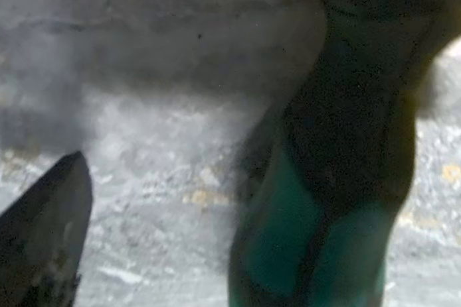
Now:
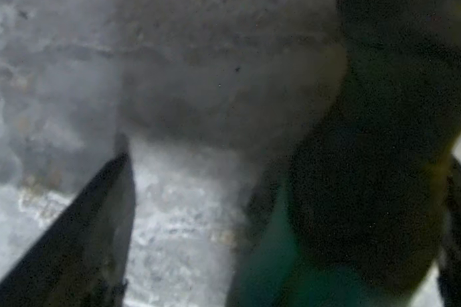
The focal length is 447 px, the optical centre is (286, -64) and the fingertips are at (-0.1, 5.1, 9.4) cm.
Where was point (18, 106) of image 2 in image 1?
out of view
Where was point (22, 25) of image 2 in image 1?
out of view
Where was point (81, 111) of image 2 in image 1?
[56, 84]
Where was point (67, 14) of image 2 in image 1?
out of view
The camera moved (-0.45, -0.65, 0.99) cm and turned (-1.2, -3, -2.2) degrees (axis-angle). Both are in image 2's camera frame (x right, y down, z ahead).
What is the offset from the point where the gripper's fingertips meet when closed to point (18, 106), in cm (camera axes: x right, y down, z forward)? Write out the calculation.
Match in image 1: out of view, so can't triangulate
Depth by eye ~ 8.5 cm
Right of the camera ~ -5.1 cm
Down from the camera ~ 3.0 cm
Offset = (right, down, depth) - fingertips = (-5.1, 3.0, 8.5) - (-0.1, 5.1, 9.4) = (-5.0, -2.1, -0.9) cm
Is that point where the fingertips would close? no
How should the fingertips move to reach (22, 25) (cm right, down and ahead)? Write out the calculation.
Match in image 1: out of view, so can't triangulate
Depth by eye ~ 8.0 cm
Right of the camera = (x - centre x) * depth / focal length = (22 - 286) * 8.0 / 447 = -4.7 cm
Down from the camera = (y - centre y) * depth / focal length = (25 - (-64)) * 8.0 / 447 = 1.6 cm
Offset = (right, down, depth) - fingertips = (-4.7, 1.6, 8.0) - (-0.1, 5.1, 9.4) = (-4.6, -3.5, -1.4) cm
Is that point where the fingertips would close? no
